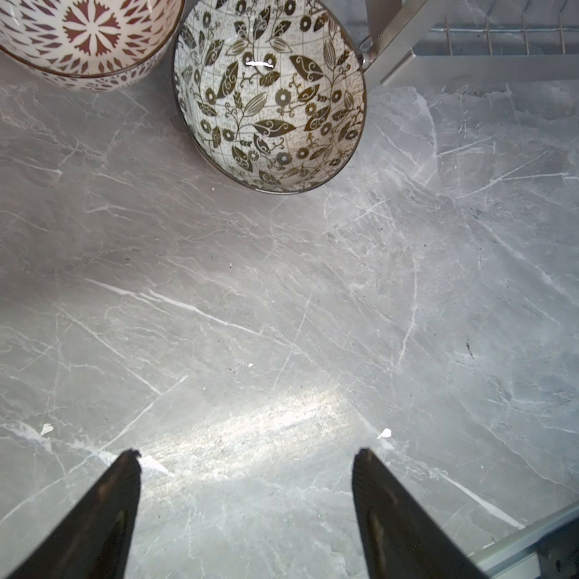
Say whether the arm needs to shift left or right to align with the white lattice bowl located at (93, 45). left
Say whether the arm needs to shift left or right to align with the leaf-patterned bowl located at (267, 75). right
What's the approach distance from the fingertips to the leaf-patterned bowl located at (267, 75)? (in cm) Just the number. 20.4
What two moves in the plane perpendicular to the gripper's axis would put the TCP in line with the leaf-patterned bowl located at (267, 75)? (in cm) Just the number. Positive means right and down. [1.3, -10.8]
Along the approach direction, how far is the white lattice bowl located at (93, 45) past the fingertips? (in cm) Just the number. 18.3
